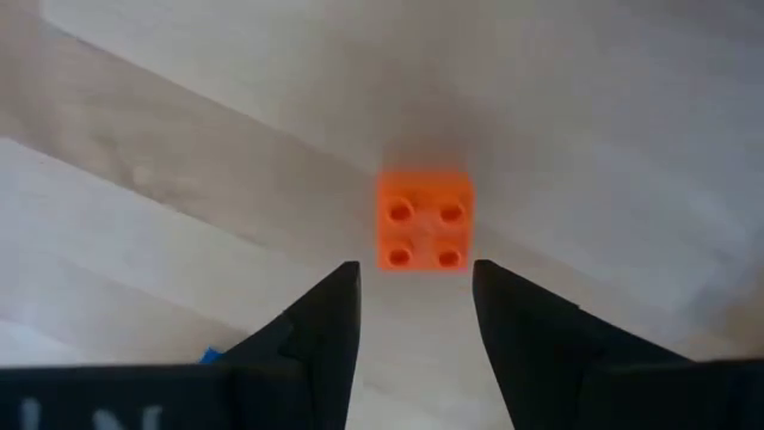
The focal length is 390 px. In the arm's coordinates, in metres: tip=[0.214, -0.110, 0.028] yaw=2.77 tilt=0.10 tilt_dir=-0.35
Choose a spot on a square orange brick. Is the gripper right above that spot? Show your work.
Square orange brick: pixel (423, 223)
Going straight down, the gripper lands at: (417, 242)
Error right in the image ~ 0.002 m
Error up in the image ~ 0.006 m
Image right, in the arm's axes = (cos(yaw), sin(yaw)) = (cos(2.77), sin(2.77)) = (-0.932, 0.363)
Image up, in the arm's axes = (-sin(yaw), cos(yaw)) = (-0.363, -0.932)
Move = error right * image right + error up * image up = 0.002 * (-0.932, 0.363) + 0.006 * (-0.363, -0.932) = (-0.004, -0.005) m
Goal = tip + move = (0.214, -0.110) + (-0.004, -0.005) = (0.210, -0.115) m
Length of the move = sqrt((-0.004)**2 + (-0.005)**2) = 0.006 m
Lined up (within 0.02 m)? 0.006 < 0.02, so yes
